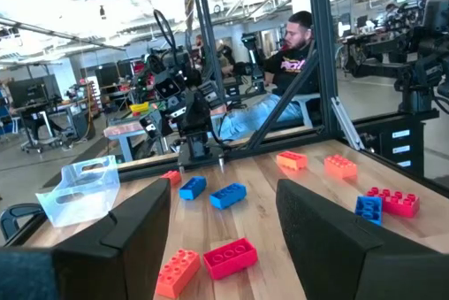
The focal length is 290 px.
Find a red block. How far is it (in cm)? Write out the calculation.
Location: (232, 257)
Edge pixels: (207, 268), (255, 249)
Span in pixels = √((255 − 207)² + (268 − 249)²) = 52 px
True span ≈ 6.5 cm
Depth = focal length × true span / span in pixels = 290 × 6.5 / 52 = 36.2 cm
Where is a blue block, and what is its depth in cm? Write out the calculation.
Location: (231, 194)
Edge pixels: (212, 204), (245, 187)
Span in pixels = √((245 − 212)² + (204 − 187)²) = 37 px
True span ≈ 6.9 cm
Depth = focal length × true span / span in pixels = 290 × 6.9 / 37 = 54.1 cm
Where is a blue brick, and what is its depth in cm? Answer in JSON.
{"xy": [369, 203], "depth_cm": 41.0}
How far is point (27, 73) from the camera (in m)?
4.775
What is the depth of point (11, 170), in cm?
465.3
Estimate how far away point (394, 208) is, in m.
0.402
